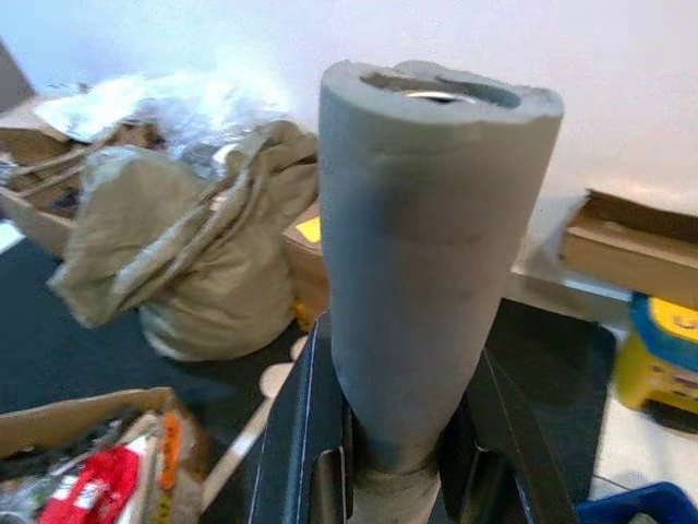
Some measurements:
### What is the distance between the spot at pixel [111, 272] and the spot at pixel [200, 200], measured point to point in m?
About 0.217 meters.

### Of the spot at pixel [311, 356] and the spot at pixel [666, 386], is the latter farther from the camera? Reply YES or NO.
YES.

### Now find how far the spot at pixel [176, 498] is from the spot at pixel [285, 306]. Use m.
About 0.429 meters.

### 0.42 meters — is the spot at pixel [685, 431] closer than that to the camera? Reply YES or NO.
NO.

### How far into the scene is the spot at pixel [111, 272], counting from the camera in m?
About 0.848 meters.

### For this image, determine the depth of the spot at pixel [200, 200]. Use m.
About 0.882 meters.

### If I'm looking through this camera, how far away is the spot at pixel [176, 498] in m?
About 0.771 meters.

